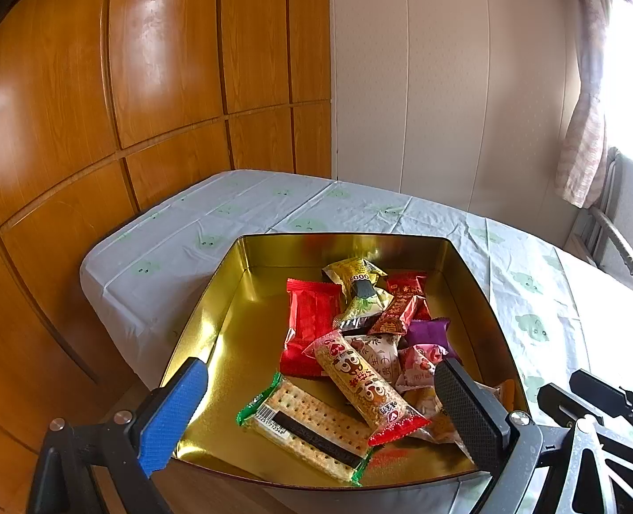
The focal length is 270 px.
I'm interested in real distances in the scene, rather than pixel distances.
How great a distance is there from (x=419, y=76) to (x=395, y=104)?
0.218 m

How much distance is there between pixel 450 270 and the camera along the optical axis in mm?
310

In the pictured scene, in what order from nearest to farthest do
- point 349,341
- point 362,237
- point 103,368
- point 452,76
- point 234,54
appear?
1. point 349,341
2. point 362,237
3. point 103,368
4. point 234,54
5. point 452,76

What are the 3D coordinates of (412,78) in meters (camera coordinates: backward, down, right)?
(-1.122, -0.938, 0.489)

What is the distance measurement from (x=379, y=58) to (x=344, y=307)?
145.4 cm

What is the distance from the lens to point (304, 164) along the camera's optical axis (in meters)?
1.375

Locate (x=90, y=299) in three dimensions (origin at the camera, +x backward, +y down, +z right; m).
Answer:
(-0.387, 0.071, -0.438)

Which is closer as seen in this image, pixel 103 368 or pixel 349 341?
pixel 349 341

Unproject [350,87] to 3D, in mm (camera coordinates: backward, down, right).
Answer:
(-1317, -965, 187)

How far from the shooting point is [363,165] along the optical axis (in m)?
1.537

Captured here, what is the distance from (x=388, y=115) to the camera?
1304 millimetres

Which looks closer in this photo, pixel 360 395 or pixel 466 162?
pixel 360 395

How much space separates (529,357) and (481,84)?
134.7 cm

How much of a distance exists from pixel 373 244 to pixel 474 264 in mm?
164

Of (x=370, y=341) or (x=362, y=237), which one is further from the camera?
(x=362, y=237)

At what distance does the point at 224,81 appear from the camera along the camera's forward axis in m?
0.764

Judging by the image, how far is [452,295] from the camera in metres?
0.304

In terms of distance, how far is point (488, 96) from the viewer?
0.965 meters

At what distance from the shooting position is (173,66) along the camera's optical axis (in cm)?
57.5

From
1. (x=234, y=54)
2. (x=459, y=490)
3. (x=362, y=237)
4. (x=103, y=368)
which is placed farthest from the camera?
(x=234, y=54)

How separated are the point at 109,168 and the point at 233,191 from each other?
36.3 centimetres

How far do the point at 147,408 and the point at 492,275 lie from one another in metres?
0.411

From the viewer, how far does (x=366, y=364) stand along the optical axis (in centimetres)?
19.5
